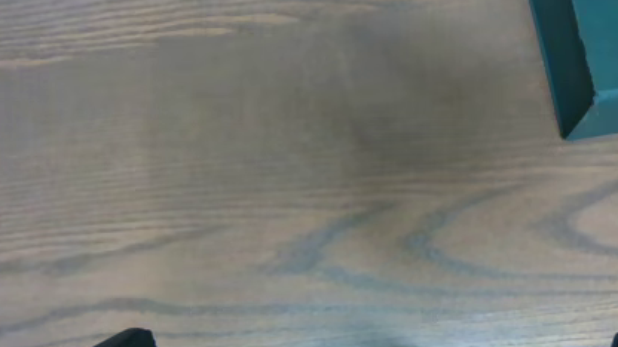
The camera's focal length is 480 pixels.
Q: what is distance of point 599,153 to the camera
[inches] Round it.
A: 14
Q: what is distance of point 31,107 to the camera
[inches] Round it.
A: 19
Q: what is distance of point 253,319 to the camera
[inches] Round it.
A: 15
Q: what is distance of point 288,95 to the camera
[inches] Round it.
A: 17
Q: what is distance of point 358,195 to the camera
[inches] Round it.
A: 16
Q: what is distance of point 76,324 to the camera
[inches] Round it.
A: 16
